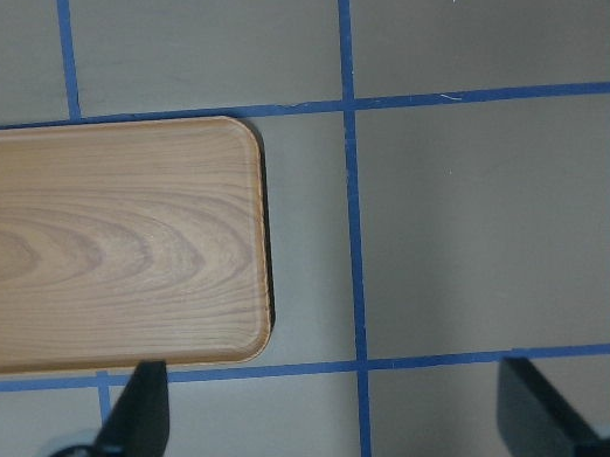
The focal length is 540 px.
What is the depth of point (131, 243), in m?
0.494
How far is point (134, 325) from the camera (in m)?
0.502
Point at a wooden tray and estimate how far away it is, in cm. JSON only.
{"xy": [97, 242], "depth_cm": 49.4}
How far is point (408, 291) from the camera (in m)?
0.499
